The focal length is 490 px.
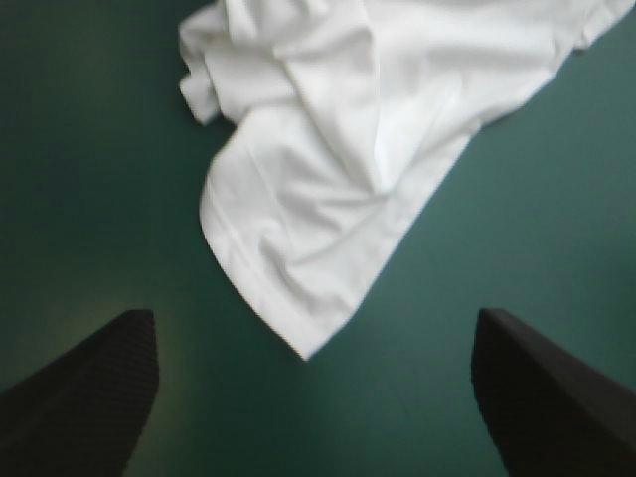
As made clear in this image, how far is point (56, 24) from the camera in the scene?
0.382m

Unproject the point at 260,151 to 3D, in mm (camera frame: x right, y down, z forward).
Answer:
(-38, -45, 354)

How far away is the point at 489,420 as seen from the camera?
0.111m

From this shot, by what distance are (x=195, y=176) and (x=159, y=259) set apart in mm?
65

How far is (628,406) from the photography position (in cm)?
7.6

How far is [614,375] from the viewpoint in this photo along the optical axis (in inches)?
13.11

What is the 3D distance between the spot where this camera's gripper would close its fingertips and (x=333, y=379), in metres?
0.227

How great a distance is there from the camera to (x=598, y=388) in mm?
82

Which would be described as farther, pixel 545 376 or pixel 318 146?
pixel 318 146

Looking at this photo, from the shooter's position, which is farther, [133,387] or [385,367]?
[385,367]

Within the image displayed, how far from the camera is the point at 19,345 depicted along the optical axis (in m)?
0.337

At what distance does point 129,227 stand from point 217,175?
72 millimetres

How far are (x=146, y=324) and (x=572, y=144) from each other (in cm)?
34.5

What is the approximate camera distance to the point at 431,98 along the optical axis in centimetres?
36.9

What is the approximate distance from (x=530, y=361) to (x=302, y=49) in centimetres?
31.5

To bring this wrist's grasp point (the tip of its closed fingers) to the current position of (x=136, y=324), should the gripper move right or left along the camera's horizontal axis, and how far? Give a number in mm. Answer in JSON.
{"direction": "left", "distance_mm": 40}

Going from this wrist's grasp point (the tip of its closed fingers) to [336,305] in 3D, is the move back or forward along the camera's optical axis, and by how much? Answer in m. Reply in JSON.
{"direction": "forward", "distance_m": 0.204}

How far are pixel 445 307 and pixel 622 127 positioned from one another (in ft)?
0.615

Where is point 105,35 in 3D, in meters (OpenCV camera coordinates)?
(-0.159, -0.137, 0.380)

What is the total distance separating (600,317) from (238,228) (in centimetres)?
25.6

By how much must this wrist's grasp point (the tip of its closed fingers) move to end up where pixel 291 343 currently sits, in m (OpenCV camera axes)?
(-0.016, 0.054, 0.207)

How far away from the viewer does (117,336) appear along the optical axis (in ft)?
0.328

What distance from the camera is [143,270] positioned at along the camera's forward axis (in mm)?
345

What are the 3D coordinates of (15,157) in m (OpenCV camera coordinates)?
(-0.217, -0.041, 0.362)

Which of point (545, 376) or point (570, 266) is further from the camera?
point (570, 266)
